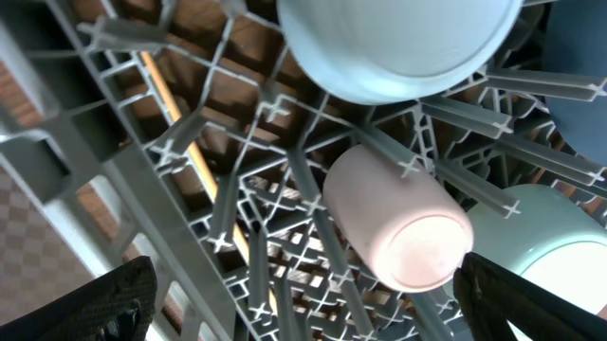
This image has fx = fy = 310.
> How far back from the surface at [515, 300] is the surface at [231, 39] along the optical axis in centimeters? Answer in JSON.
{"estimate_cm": 14.3}
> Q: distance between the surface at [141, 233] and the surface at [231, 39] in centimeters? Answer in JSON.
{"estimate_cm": 13.9}
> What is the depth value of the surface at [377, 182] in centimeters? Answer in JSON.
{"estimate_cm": 17.6}
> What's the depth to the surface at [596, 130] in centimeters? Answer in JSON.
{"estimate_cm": 18.9}
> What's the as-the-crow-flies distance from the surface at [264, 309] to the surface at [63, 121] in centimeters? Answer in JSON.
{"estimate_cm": 14.7}
